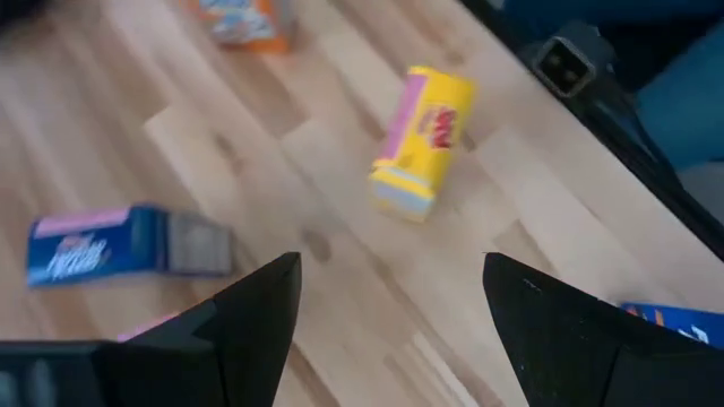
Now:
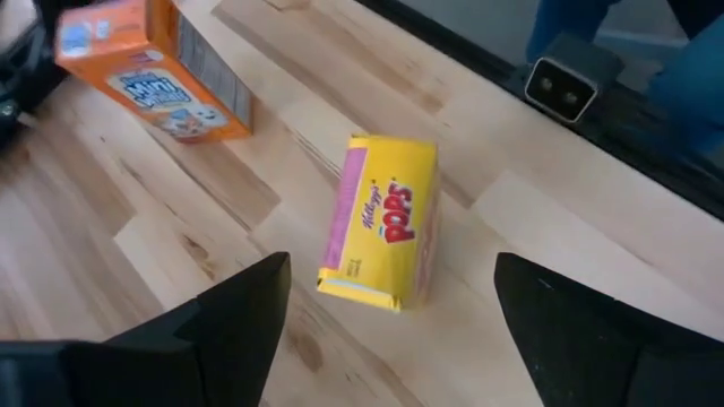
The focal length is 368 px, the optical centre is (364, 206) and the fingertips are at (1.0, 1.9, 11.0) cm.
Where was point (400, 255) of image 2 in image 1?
[440, 158]
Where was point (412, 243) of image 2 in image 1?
[450, 151]
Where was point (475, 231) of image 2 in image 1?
[473, 170]
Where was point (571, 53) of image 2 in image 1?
[579, 38]
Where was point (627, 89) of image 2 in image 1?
[616, 77]
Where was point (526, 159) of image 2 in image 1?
[523, 121]
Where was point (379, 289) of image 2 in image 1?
[421, 180]
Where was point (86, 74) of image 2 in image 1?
out of view
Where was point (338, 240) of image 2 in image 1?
[396, 139]
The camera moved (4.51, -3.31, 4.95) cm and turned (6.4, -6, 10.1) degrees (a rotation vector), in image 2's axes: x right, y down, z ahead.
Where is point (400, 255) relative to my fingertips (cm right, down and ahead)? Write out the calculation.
In image 1: (440, 158)
Lens distortion: small
With the camera's turn undone = (440, 158) rotated by (-6.4, 6, -10.1) degrees = (474, 182)
Shift in x = 474 − 400 = 74 px
Pixels from centre = 474 − 364 = 110 px
Depth = (focal length × move right − pixels from centre × move ahead) ÷ shift = (368 × 4.51 − 110 × 4.95) ÷ 74 = (1659.68 − 544.5) ÷ 74 = 1115.18 ÷ 74 = 15.1 cm
Right of the camera = (x − centre x) × depth ÷ focal length = (400 − 364) × 15.1 ÷ 368 = 1.5 cm
Down from the camera = (y − centre y) × depth ÷ focal length = (255 − 206) × 15.1 ÷ 368 = 2.0 cm
Offset = (right, down, depth) − fingertips = (1.5, 2.0, 15.1) − (1.0, 1.9, 11.0) = (0.5, 0.1, 4.1) cm
Between the fingers? no
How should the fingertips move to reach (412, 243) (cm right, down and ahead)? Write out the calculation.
In image 1: (450, 151)
Lens distortion: small
With the camera's turn undone = (450, 151) rotated by (-6.4, 6, -10.1) degrees = (483, 174)
Shift in x = 483 − 412 = 71 px
Pixels from centre = 483 − 364 = 119 px
Depth = (focal length × move right − pixels from centre × move ahead) ÷ shift = (368 × 4.51 − 119 × 4.95) ÷ 71 = (1659.68 − 589.05) ÷ 71 = 1070.63 ÷ 71 = 15.1 cm
Right of the camera = (x − centre x) × depth ÷ focal length = (412 − 364) × 15.1 ÷ 368 = 2.0 cm
Down from the camera = (y − centre y) × depth ÷ focal length = (243 − 206) × 15.1 ÷ 368 = 1.5 cm
Offset = (right, down, depth) − fingertips = (2.0, 1.5, 15.1) − (1.0, 1.9, 11.0) = (1.0, -0.4, 4.1) cm
Between the fingers? no
